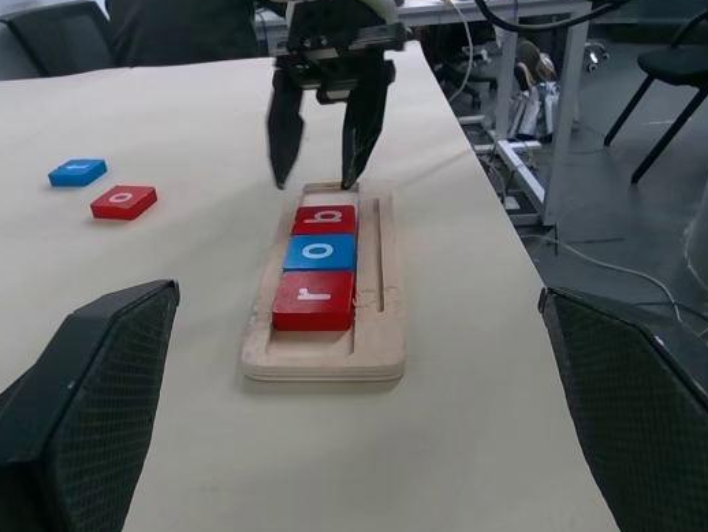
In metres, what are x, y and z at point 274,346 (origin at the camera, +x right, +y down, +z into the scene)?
(-0.030, 0.030, 0.197)

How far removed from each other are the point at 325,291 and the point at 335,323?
0.015m

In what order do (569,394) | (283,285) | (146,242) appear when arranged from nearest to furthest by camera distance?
(569,394)
(283,285)
(146,242)

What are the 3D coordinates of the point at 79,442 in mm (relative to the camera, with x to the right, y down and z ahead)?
(-32, 21, 61)

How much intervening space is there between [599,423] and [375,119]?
233 mm

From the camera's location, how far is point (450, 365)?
0.190 meters

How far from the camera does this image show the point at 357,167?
299mm

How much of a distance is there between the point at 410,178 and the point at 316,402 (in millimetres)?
185

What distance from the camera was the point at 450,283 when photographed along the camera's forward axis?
233 mm

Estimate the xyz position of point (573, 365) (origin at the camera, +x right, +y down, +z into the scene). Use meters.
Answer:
(0.038, 0.017, 0.094)

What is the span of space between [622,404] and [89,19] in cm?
137.2

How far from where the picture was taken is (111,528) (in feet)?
0.227

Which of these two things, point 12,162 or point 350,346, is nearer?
point 350,346

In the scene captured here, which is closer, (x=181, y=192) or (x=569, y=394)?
(x=569, y=394)

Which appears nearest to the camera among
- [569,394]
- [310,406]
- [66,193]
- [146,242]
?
[569,394]

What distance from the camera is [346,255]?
0.237 meters

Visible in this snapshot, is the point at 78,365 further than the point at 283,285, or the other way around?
the point at 283,285

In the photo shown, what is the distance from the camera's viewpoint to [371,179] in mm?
327

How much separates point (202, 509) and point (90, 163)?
0.308 m

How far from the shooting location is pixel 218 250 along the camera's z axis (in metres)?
0.267

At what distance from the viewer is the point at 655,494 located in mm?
71

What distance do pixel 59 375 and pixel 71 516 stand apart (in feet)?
0.054

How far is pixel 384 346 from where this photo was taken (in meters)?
0.191
